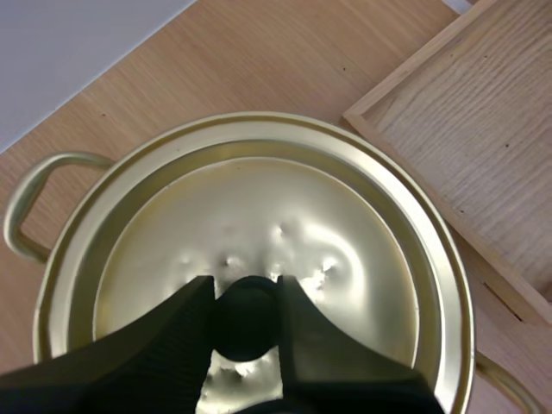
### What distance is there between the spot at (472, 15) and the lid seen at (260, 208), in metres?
0.188

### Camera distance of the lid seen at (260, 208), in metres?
0.139

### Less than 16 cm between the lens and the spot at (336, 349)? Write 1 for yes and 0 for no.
1

